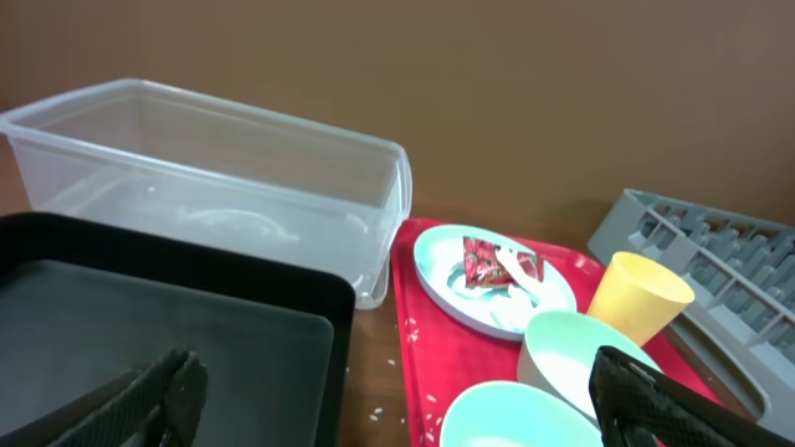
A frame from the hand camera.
### Which side edge, left or right, could the yellow cup reach only after the longer sideways trip?
left

### Tapping the red snack wrapper on its left side as the camera sees it: will that move the red snack wrapper away from the yellow cup?
no

### Annotating this image, I draw a line starting at the red snack wrapper and ending at the gripper. Does it head left or right?
left

